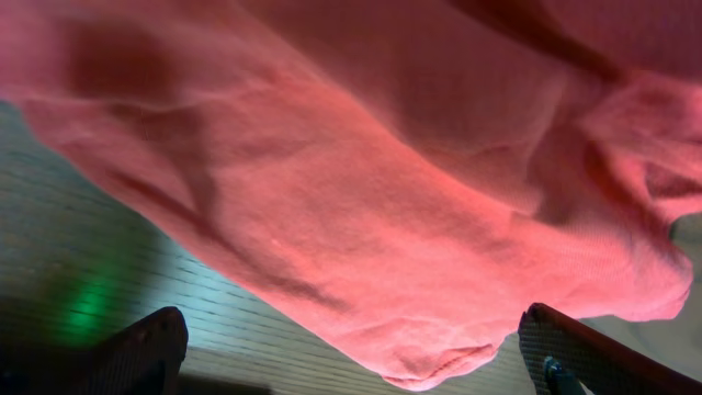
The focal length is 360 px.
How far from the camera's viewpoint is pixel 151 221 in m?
0.11

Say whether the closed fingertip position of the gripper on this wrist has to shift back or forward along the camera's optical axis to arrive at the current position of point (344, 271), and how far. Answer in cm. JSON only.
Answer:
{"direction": "forward", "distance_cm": 4.1}

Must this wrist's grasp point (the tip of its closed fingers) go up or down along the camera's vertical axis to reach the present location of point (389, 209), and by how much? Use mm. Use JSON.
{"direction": "up", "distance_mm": 30}

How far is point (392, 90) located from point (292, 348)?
12.8 cm

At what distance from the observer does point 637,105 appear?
0.382 feet

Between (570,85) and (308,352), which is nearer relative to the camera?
(570,85)

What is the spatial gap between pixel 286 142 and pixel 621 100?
0.354 feet

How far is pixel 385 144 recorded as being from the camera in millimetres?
110

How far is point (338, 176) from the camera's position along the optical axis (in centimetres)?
11.4

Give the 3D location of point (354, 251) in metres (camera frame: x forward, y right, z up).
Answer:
(0.132, 0.000, -0.020)

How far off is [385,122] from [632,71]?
0.08 meters

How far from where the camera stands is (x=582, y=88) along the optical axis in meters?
0.11

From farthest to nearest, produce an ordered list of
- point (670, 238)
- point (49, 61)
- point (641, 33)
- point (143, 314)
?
point (670, 238)
point (143, 314)
point (641, 33)
point (49, 61)

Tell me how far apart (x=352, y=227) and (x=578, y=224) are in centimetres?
8.9

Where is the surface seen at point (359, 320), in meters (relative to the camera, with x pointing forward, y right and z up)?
(0.154, 0.002, -0.053)

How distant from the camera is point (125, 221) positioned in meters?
0.11

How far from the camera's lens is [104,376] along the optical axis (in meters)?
0.07

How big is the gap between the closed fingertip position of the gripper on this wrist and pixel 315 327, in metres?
0.06

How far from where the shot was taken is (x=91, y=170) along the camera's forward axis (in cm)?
9.5

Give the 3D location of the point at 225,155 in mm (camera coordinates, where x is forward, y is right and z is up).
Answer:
(102, -37, 12)

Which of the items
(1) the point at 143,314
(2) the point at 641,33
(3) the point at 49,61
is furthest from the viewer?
(1) the point at 143,314

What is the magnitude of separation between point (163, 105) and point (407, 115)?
0.07m

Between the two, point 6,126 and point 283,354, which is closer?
point 6,126

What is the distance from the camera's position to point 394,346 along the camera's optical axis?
0.17 meters

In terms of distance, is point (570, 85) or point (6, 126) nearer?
point (6, 126)

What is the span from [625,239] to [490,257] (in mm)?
60

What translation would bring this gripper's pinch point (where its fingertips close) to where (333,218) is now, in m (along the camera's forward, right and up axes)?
(0.027, -0.006, 0.027)
